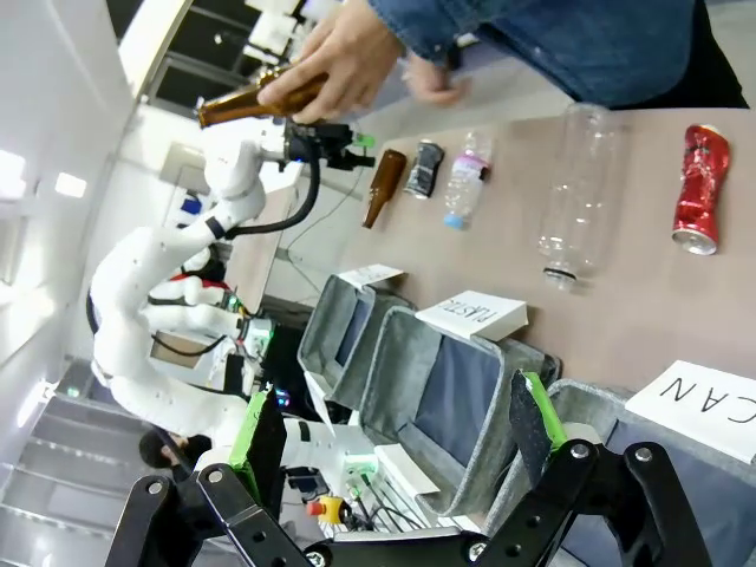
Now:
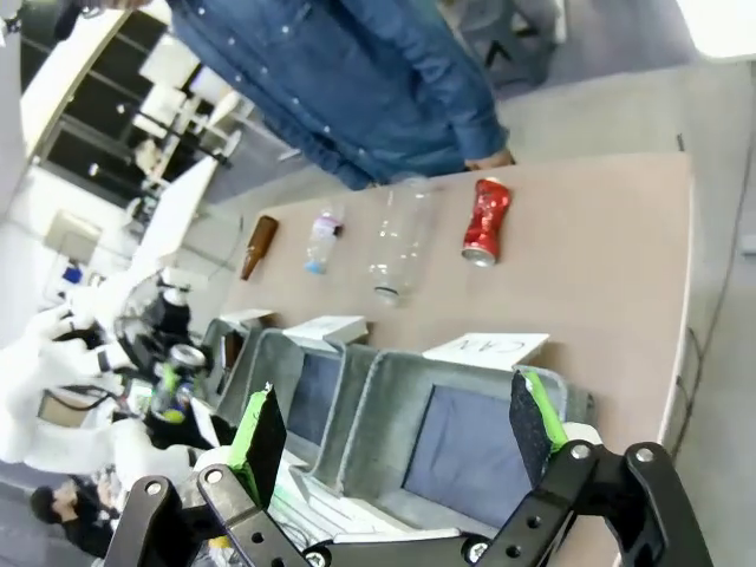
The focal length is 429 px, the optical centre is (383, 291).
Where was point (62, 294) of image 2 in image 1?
[180, 226]
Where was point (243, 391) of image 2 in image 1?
[363, 373]
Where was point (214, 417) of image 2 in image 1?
[329, 402]
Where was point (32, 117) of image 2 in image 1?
[134, 58]
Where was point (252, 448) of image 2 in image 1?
on the gripper
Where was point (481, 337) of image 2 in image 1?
[699, 375]
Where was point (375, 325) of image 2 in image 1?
[538, 312]
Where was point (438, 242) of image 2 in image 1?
[630, 207]
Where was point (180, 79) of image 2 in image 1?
[289, 5]
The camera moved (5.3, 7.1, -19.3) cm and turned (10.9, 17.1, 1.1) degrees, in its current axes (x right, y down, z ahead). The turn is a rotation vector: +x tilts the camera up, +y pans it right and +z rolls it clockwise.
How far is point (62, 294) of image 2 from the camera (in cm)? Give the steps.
Same point in image 1: (180, 226)
Lens distortion: too large to triangulate
Depth by eye ~ 423.0 cm
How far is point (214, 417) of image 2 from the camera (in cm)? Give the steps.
Same point in image 1: (329, 402)
Lens distortion: too large to triangulate
Depth by eye ~ 84.6 cm
